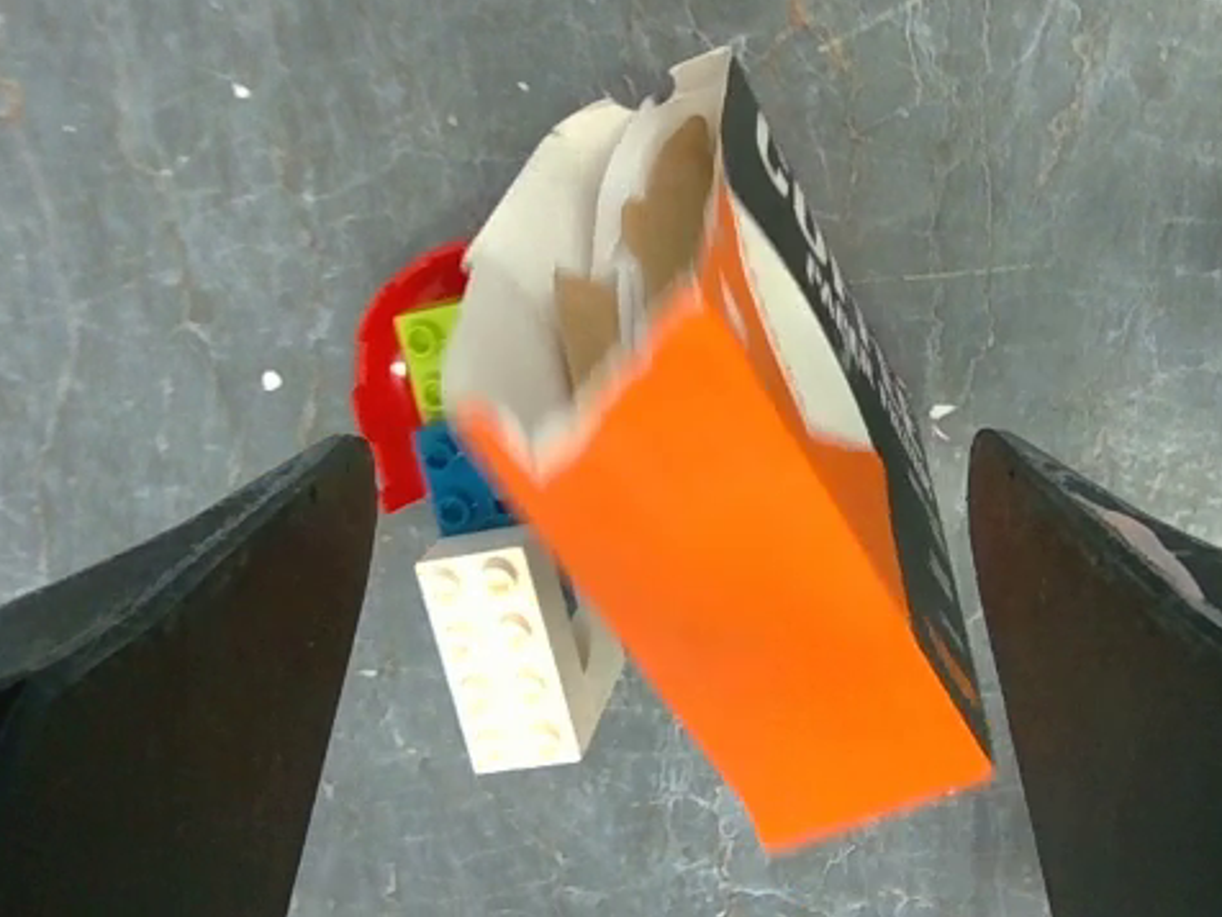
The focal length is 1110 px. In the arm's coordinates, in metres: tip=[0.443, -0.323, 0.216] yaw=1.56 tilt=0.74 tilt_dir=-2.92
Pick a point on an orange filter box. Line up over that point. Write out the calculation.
Orange filter box: at (697, 486)
Where the gripper would land: (802, 265)
Gap right in the image ≈ -0.004 m
Gap up in the image ≈ -0.020 m
Image right, in the arm's axes = (cos(yaw), sin(yaw)) = (cos(1.56), sin(1.56)) = (0.011, 1.000)
Image up, in the arm's axes = (-sin(yaw), cos(yaw)) = (-1.000, 0.011)
Move = gap right * image right + gap up * image up = -0.004 * (0.011, 1.000) + (-0.020) * (-1.000, 0.011) = (0.020, -0.004) m
Goal = tip + move = (0.443, -0.323) + (0.020, -0.004) = (0.463, -0.327) m
Distance to move = sqrt(0.020^2 + (-0.004)^2) = 0.02040 m
Already lined up (within 0.02 m)? 0.02040 >= 0.02, so no
